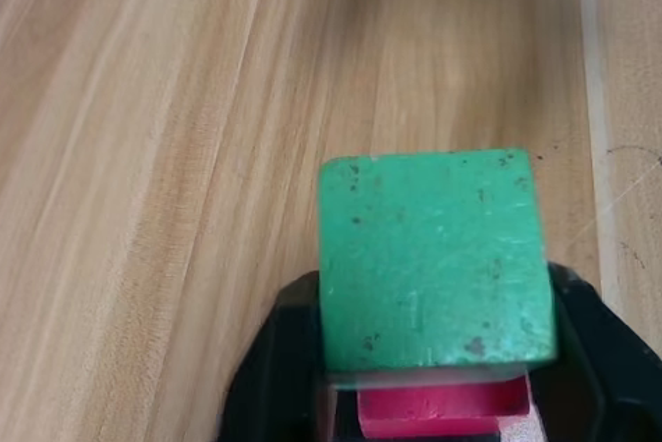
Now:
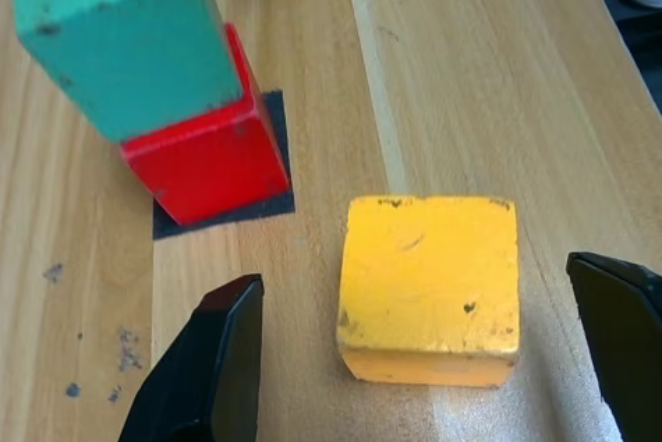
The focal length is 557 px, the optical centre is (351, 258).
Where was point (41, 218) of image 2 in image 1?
[207, 371]
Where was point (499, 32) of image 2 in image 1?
out of view
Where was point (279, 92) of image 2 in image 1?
hidden
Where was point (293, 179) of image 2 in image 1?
hidden
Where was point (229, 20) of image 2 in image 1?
hidden
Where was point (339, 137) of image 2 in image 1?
hidden
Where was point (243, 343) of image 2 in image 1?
on the gripper
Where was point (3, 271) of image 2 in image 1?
[158, 426]
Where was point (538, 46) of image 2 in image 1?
out of view
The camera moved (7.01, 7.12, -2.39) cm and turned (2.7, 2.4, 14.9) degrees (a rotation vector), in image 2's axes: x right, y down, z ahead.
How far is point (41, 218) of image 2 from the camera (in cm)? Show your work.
Match in image 1: (207, 371)
Lens distortion: small
Corrected for the turn = (207, 371) rotated by (-2.7, -2.4, -14.9) degrees = (218, 437)
Parallax in y = 437 - 218 = 219 px
Pixels from centre = 437 - 258 = 179 px
Depth = (focal length · move down - pixels from centre · move ahead) / parallax = (557 · 7.12 - 179 · (-2.39)) / 219 = (3965.84 - (-427.81)) / 219 = 4393.65 / 219 = 20.1 cm
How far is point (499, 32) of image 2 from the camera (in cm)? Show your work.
Match in image 1: out of view, so can't triangulate
Depth by eye ≈ 21.0 cm
